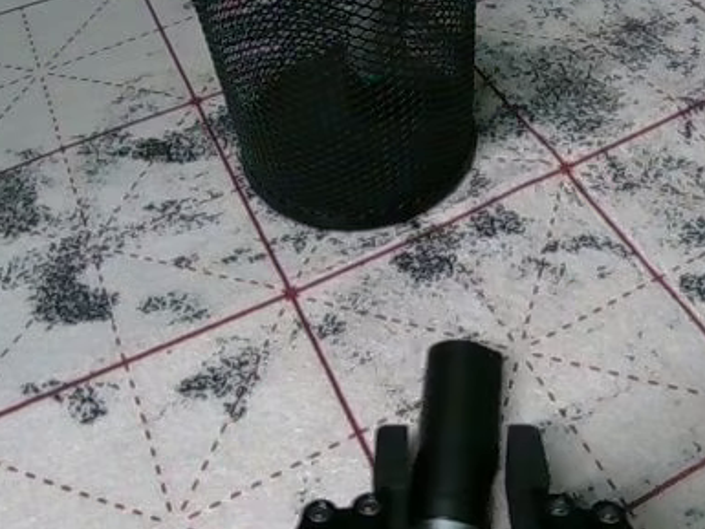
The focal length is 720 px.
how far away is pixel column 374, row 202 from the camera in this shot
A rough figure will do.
22 centimeters.
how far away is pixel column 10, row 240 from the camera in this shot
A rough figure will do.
25 centimeters.
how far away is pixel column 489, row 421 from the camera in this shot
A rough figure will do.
18 centimeters.
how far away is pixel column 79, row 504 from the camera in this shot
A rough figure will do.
19 centimeters.
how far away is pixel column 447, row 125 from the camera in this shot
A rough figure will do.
22 centimeters.
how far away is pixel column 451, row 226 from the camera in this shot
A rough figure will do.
23 centimeters.
